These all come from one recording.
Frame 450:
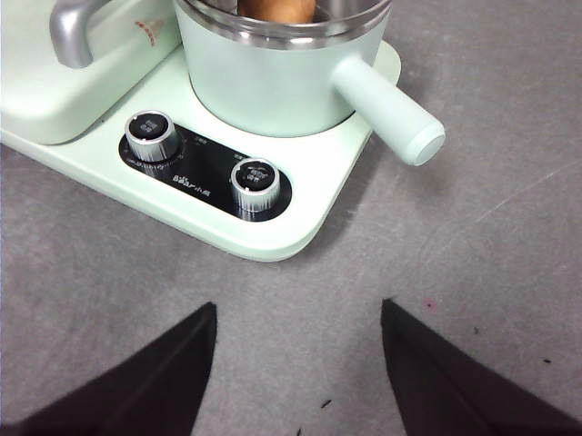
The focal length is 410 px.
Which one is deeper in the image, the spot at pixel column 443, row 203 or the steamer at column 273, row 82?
spot at pixel column 443, row 203
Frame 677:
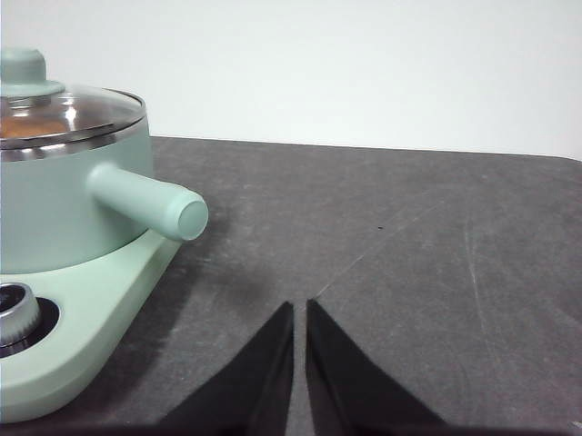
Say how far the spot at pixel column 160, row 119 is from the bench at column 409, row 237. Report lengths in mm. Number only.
493
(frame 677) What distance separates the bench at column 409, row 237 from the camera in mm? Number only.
444
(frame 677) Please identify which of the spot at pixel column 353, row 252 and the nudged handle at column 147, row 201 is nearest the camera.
nudged handle at column 147, row 201
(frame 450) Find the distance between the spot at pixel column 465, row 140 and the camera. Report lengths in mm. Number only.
406
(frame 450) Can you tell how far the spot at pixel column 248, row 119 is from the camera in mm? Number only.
309
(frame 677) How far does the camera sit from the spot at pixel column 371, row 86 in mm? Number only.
659
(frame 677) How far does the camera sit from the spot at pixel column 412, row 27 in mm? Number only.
614
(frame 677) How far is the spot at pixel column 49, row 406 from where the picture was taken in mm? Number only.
219
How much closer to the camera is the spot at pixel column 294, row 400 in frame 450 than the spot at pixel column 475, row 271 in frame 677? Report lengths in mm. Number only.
118
